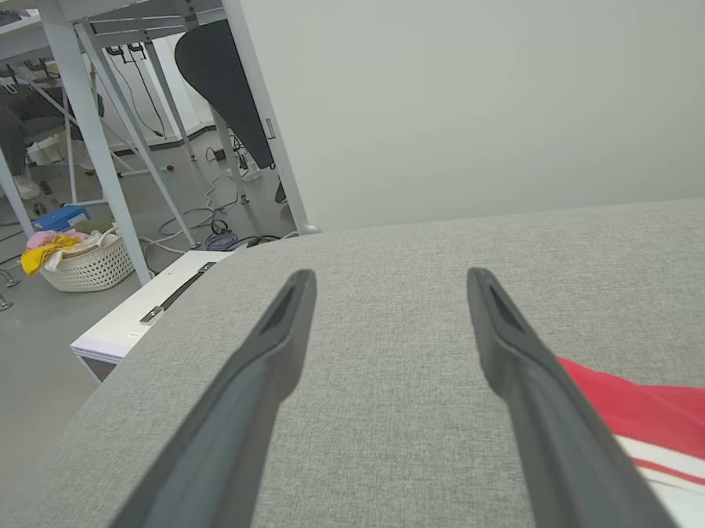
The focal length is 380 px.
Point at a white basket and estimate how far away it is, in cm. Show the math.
Pixel: (92, 271)
Edges: (81, 253), (92, 291)
Span in pixels = sqrt((92 - 81)^2 + (291 - 253)^2) = 40 px
Physical span: about 13.0 cm
Distance from the camera = focal length * physical span / span in pixels = 380 * 13.0 / 40 = 123.5 cm
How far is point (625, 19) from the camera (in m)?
0.495
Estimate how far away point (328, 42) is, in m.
0.578
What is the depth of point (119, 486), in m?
0.239
